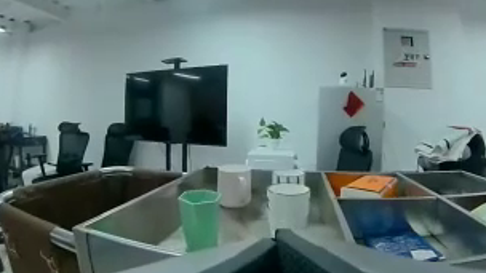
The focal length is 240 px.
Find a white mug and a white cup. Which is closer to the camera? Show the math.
White mug: at (232, 179), depth ≈ 53.6 cm
White cup: at (290, 198), depth ≈ 39.2 cm
Depths: 39.2 < 53.6
Answer: white cup
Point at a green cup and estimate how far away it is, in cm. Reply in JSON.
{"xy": [197, 205], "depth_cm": 33.3}
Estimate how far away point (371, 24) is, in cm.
224.2
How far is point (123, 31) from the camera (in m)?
2.71
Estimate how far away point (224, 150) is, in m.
2.44
